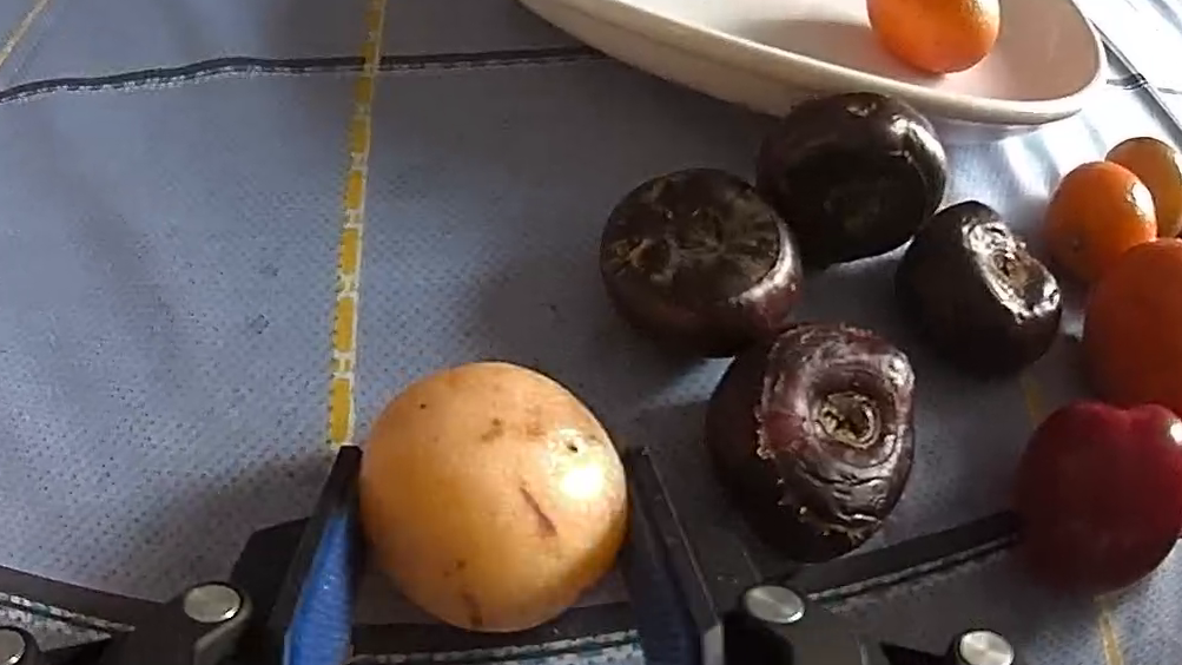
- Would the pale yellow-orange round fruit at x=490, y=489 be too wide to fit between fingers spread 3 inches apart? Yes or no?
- No
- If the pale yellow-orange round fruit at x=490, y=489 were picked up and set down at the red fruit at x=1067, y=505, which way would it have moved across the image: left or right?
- Right
